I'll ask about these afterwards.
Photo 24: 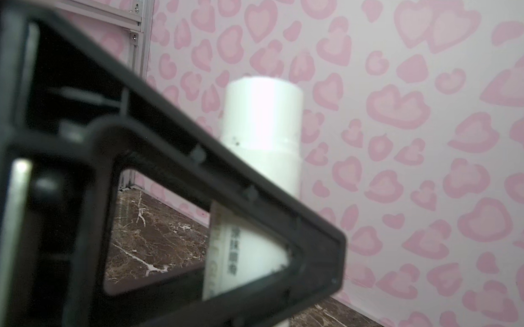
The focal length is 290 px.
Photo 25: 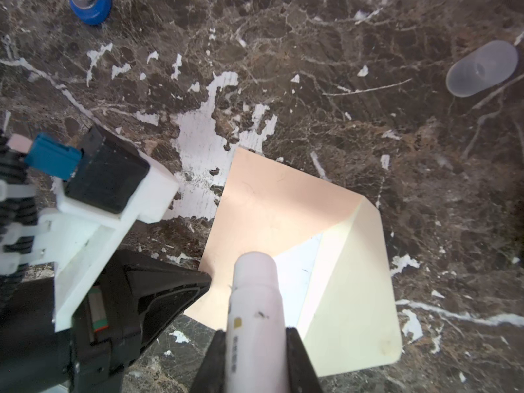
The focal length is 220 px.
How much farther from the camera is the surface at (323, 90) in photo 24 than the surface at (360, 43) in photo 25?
413 millimeters
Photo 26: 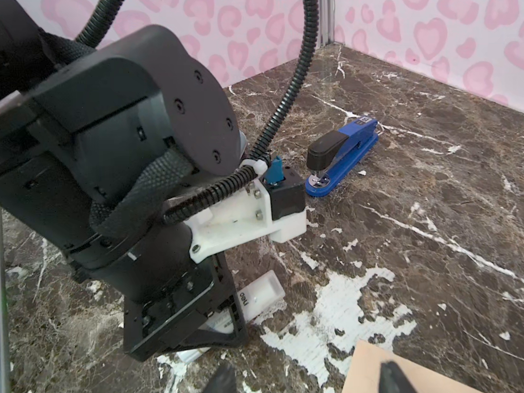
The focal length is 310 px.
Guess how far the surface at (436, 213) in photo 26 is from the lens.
348 millimeters
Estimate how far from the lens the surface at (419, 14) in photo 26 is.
562 millimeters
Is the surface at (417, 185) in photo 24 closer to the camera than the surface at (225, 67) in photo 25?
no
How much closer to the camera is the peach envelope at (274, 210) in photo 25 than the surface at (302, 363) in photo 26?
81 millimeters
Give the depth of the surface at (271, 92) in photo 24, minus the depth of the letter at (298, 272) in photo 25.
-117 millimeters
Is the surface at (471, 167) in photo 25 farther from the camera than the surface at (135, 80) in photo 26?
yes
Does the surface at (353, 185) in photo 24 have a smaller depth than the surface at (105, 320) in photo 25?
no
